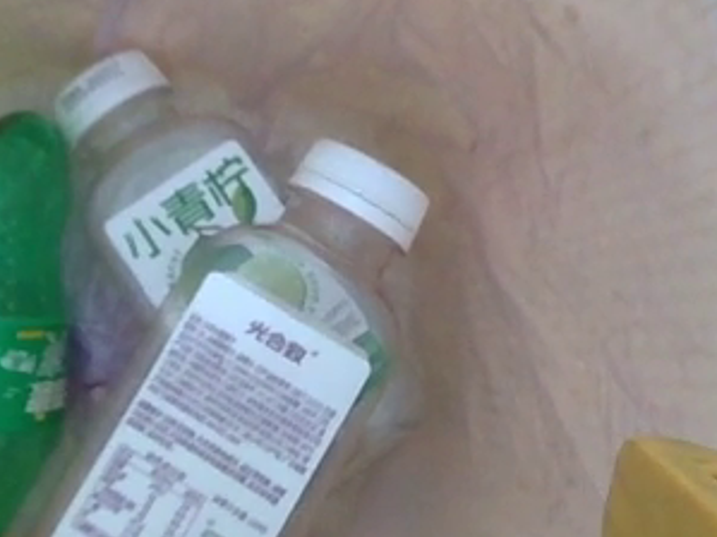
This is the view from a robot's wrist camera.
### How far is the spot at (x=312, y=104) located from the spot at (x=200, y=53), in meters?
0.047 m

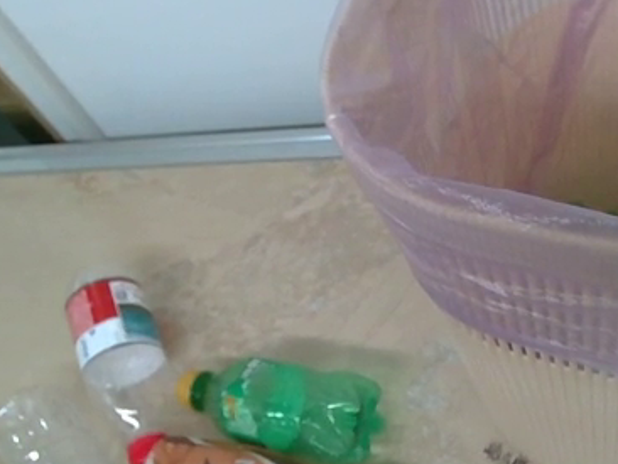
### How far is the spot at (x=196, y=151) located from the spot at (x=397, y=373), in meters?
0.344 m

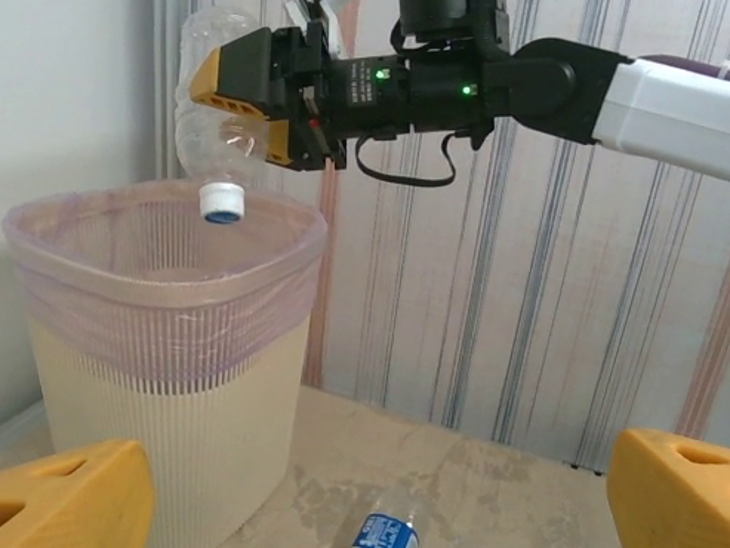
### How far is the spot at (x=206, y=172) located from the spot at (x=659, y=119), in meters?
0.316 m

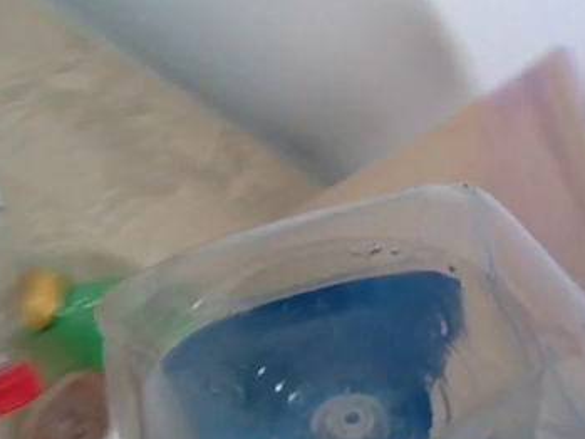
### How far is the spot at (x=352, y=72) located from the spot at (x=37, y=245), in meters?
0.447 m

